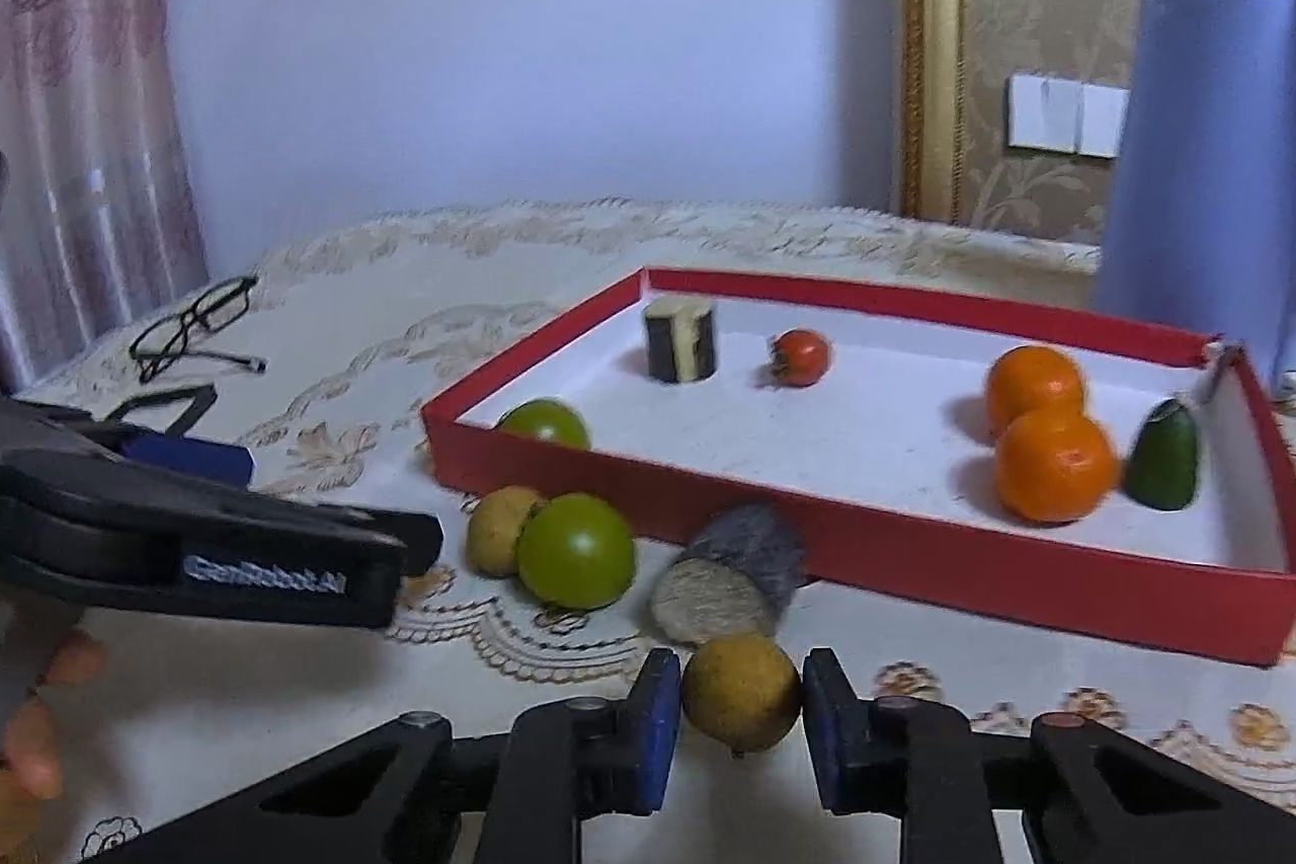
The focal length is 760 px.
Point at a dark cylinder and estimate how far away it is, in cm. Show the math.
Location: (680, 338)
Edges: (677, 297), (683, 384)
Apparent size = sqrt((683 - 677)**2 + (384 - 297)**2) = 87 px
Actual size ~ 4.1 cm
Depth = focal length * actual size / apparent size = 760 * 4.1 / 87 = 35.8 cm
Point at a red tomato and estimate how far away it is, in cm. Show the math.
Location: (800, 357)
Edges: (770, 353), (830, 364)
Apparent size = sqrt((830 - 770)**2 + (364 - 353)**2) = 61 px
Actual size ~ 2.8 cm
Depth = focal length * actual size / apparent size = 760 * 2.8 / 61 = 34.9 cm
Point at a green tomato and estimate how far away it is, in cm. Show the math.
Location: (547, 424)
Edges: (510, 411), (589, 429)
Apparent size = sqrt((589 - 510)**2 + (429 - 411)**2) = 81 px
Actual size ~ 3.1 cm
Depth = focal length * actual size / apparent size = 760 * 3.1 / 81 = 29.1 cm
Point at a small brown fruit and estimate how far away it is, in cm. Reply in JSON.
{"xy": [741, 691], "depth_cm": 12.7}
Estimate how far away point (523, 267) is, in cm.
55.2
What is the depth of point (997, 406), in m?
0.292
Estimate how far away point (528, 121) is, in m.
0.963
